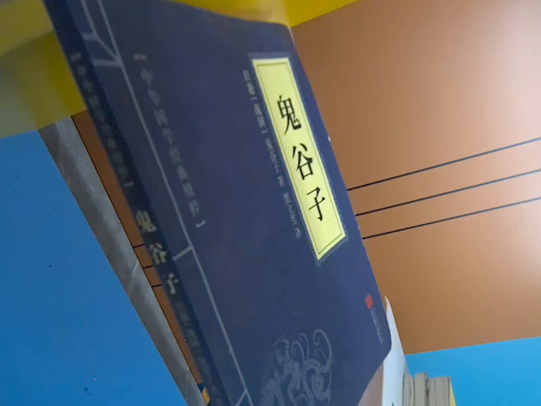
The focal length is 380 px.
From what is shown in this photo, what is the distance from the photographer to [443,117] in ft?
1.57

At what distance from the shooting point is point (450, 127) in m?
0.48

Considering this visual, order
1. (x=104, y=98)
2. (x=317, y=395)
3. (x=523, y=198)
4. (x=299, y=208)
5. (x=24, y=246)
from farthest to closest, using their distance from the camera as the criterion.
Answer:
(x=523, y=198), (x=24, y=246), (x=299, y=208), (x=317, y=395), (x=104, y=98)

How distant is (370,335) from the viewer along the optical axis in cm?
21.6

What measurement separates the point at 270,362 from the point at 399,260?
1.491ft

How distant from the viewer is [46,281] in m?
0.38

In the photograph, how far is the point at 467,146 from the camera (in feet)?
1.57

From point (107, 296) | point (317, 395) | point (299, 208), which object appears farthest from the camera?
point (107, 296)

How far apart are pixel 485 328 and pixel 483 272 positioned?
0.295 ft

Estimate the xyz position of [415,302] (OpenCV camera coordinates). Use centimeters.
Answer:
(22.5, 14.5, 55.9)

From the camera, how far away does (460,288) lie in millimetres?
529

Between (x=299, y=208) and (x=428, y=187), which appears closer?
(x=299, y=208)

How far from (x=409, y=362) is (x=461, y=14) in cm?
47.8

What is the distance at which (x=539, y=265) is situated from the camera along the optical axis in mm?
482

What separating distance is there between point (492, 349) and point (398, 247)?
0.22 m

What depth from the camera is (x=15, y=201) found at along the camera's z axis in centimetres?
37.9

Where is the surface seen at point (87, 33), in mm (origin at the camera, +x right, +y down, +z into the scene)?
(-43, -38, 107)

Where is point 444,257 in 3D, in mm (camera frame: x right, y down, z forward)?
(255, 75, 526)

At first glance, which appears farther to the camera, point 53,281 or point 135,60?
point 53,281

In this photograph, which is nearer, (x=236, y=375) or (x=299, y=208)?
(x=236, y=375)

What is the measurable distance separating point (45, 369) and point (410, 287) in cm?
45.4

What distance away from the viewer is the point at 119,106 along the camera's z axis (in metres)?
0.11

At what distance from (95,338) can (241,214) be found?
1.090 feet
